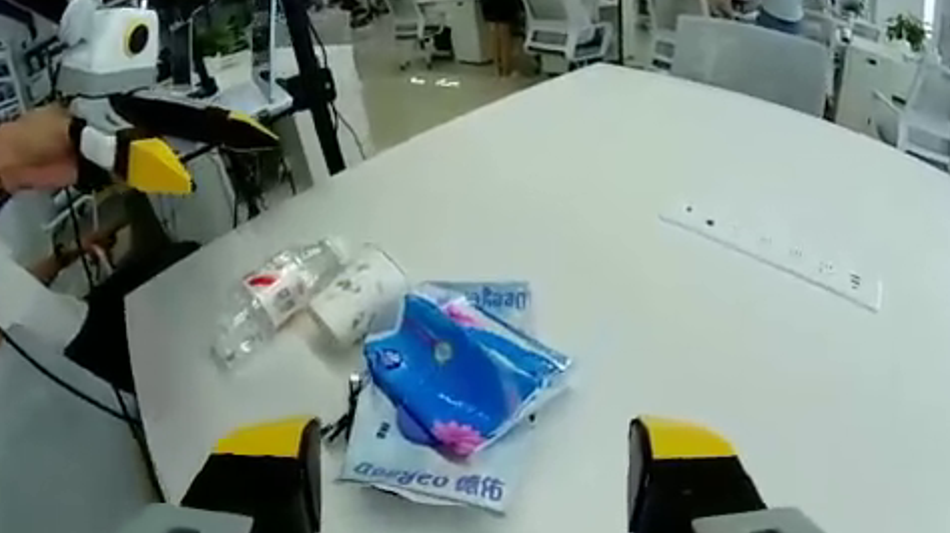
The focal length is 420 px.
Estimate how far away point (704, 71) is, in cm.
92.7
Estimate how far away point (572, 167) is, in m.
0.583
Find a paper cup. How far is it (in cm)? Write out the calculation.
Location: (355, 305)
Endpoints: (327, 333), (395, 262)
Span in pixels = sqrt((395 - 327)^2 + (333 - 262)^2) = 98 px
Actual span ≈ 8.3 cm
Distance = focal length * actual span / span in pixels = 420 * 8.3 / 98 = 35.6 cm
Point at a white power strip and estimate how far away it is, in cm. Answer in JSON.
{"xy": [756, 247], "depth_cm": 38.9}
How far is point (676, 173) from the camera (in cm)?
53.5
